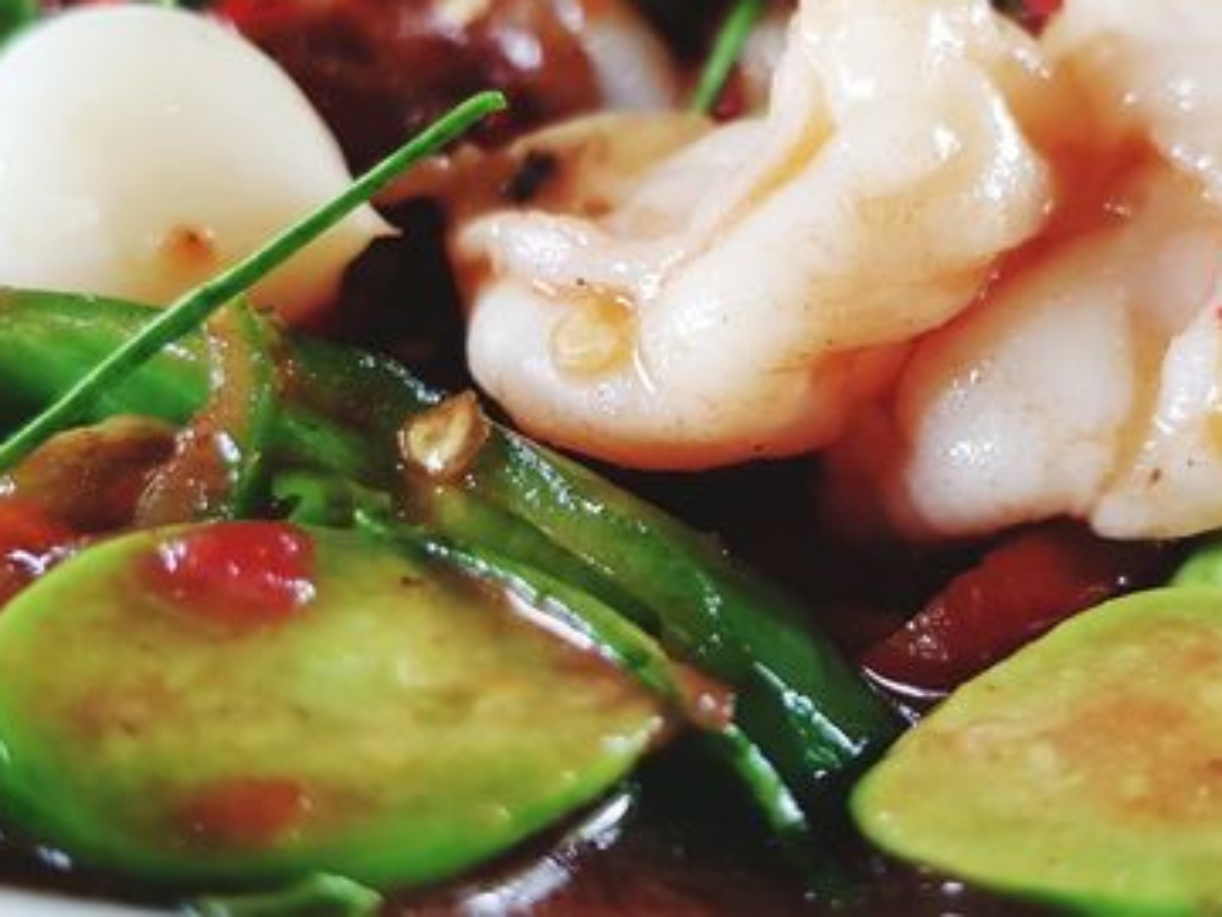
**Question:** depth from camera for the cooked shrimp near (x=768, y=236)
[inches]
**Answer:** Its depth is about 4.2 in.

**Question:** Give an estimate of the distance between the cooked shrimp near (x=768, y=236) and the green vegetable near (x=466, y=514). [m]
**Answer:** 0.014 m

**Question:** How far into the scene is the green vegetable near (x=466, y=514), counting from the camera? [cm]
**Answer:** 10.7 cm or so.

